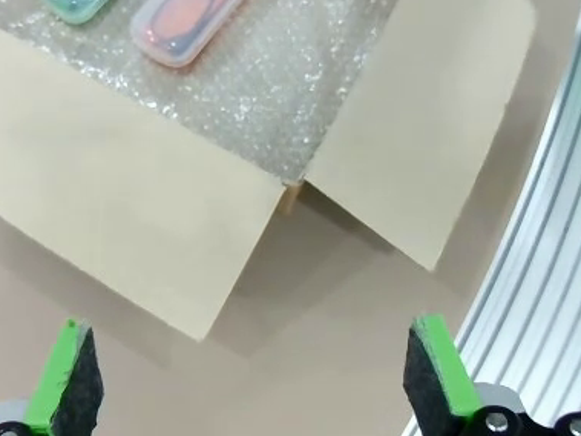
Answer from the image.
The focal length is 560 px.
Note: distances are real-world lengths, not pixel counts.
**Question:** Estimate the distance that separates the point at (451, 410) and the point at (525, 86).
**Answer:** Roughly 0.436 m

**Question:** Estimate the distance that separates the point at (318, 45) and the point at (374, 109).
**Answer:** Roughly 0.133 m

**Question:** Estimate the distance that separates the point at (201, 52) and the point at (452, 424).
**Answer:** Roughly 0.397 m

